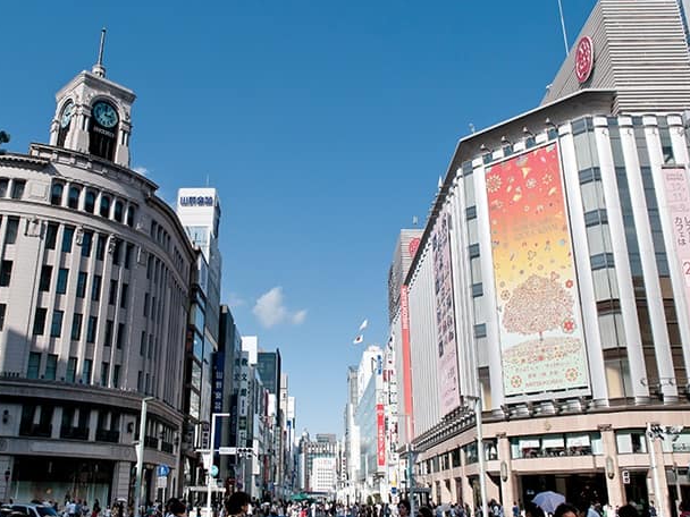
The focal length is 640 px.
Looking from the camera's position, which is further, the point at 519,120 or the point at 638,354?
the point at 519,120

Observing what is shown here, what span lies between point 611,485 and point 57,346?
4006cm

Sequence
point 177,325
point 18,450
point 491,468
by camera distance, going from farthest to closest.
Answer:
point 177,325 → point 491,468 → point 18,450

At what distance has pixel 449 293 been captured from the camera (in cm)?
6174

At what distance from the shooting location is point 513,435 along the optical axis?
49908 mm

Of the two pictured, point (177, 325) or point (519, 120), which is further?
point (177, 325)

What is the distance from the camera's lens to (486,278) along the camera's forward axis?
53901mm

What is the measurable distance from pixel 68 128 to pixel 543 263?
4170 centimetres

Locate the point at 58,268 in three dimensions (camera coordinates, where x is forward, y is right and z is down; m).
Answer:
(48.14, -21.94, 0.74)

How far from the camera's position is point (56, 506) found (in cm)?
4146

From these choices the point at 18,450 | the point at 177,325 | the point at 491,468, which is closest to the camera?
the point at 18,450

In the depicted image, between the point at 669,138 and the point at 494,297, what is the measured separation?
1757 cm

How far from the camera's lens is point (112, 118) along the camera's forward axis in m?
57.3

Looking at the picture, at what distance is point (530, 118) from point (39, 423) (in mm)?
44909

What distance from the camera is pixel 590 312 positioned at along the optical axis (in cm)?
4752

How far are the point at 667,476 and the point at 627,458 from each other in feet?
8.48

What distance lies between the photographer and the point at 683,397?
44506mm

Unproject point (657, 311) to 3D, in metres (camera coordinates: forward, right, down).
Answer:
(46.09, 21.73, 3.69)

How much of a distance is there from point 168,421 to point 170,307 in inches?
425

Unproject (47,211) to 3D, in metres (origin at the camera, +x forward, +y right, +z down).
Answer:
(48.28, -22.89, -3.62)

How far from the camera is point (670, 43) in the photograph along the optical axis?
51.9 m

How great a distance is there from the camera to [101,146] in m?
56.4

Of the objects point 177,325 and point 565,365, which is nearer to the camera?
point 565,365
